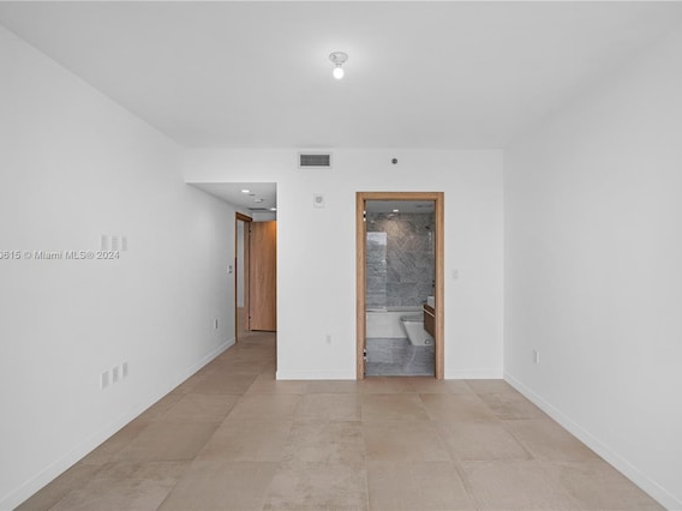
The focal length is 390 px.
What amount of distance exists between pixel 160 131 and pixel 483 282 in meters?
3.75

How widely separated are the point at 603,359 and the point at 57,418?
3.59m

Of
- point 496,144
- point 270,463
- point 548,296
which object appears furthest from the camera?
point 496,144

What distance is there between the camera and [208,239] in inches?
202

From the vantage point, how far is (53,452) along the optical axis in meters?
2.45

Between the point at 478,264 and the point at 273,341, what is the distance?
11.7ft

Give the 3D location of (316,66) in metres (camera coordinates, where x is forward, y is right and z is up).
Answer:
(2.50, -0.16, 1.21)

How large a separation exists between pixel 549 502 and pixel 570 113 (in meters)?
2.72

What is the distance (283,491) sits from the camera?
2.29 metres

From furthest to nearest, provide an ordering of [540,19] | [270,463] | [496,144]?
[496,144], [270,463], [540,19]

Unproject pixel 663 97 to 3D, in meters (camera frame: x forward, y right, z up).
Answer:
(2.12, 1.79, 0.88)

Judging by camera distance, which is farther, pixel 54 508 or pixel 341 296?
pixel 341 296

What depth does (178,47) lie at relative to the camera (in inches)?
90.0

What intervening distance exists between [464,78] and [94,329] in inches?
124

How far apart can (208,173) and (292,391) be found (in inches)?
101

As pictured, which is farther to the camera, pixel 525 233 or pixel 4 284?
pixel 525 233

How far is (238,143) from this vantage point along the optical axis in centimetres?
423

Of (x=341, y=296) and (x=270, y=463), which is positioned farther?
(x=341, y=296)

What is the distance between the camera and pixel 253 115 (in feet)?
11.1

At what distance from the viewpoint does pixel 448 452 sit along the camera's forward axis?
271cm

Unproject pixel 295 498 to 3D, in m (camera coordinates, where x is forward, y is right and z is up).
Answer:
(2.22, -0.26, -1.39)

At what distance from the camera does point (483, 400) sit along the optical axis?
373 centimetres

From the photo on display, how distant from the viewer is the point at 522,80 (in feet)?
8.79
